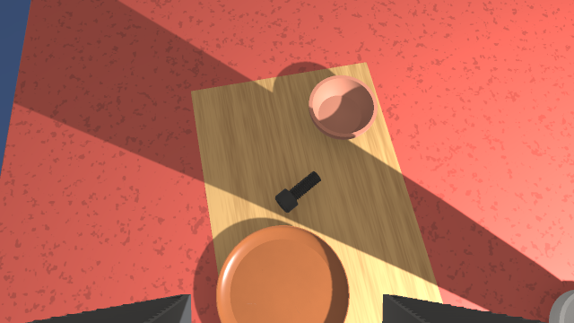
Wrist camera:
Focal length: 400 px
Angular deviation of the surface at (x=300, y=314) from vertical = 90°
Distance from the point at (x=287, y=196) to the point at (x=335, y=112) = 137 mm
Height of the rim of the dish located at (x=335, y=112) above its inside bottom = 26 mm
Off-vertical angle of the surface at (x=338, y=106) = 90°
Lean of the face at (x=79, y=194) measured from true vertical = 90°
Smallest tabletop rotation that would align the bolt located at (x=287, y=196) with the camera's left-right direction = 40°
